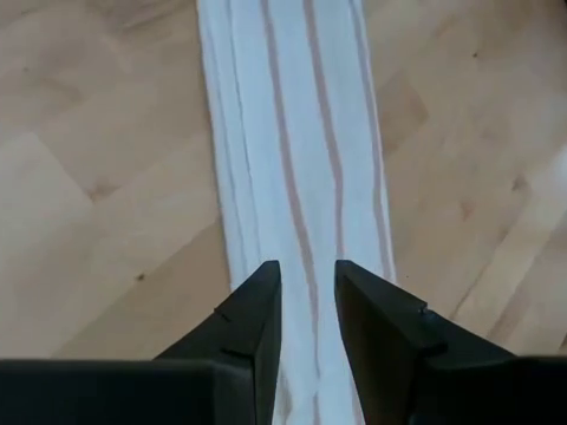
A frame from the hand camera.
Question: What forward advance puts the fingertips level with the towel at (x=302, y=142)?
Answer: Approx. 0.163 m.

